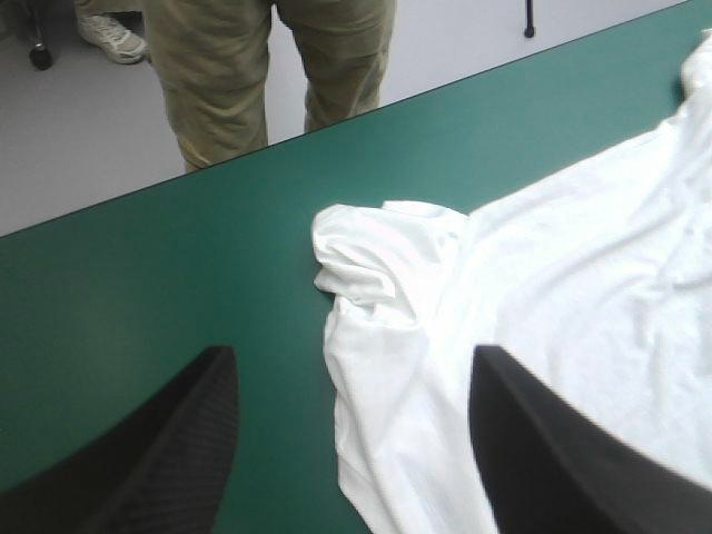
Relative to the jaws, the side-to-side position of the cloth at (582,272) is 18.8 cm right.
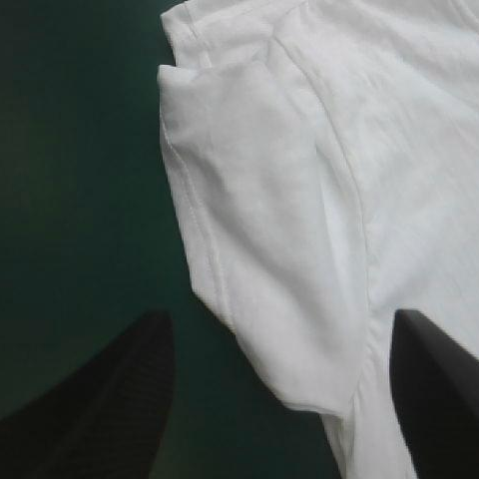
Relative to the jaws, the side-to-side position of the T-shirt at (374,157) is 4.9 cm right.
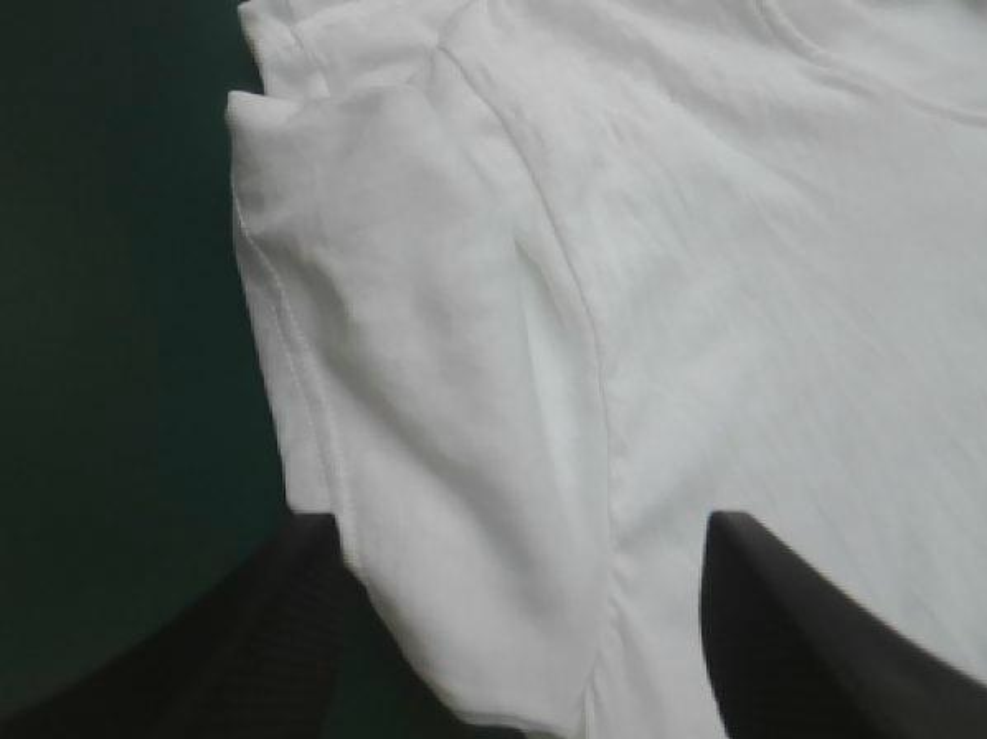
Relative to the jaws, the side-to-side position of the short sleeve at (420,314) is 2.7 cm left.
